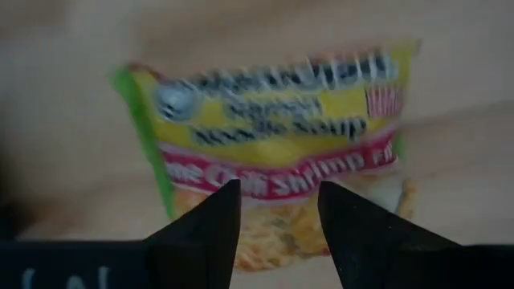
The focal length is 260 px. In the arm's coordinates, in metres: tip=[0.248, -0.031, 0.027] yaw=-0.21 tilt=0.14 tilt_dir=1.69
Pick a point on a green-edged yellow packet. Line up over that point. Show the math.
Green-edged yellow packet: pixel (277, 152)
Going straight down, the gripper lands at: (281, 180)
Error right in the image: about -0.002 m
Error up in the image: about 0.014 m
Image right, in the arm's axes = (cos(yaw), sin(yaw)) = (cos(-0.21), sin(-0.21)) = (0.978, -0.208)
Image up, in the arm's axes = (-sin(yaw), cos(yaw)) = (0.208, 0.978)
Move = error right * image right + error up * image up = -0.002 * (0.978, -0.208) + 0.014 * (0.208, 0.978) = (0.001, 0.014) m
Goal = tip + move = (0.248, -0.031) + (0.001, 0.014) = (0.249, -0.017) m
Length of the move = sqrt(0.001^2 + 0.014^2) = 0.014 m
Already lined up (within 0.02 m)? 0.014 < 0.02, so yes
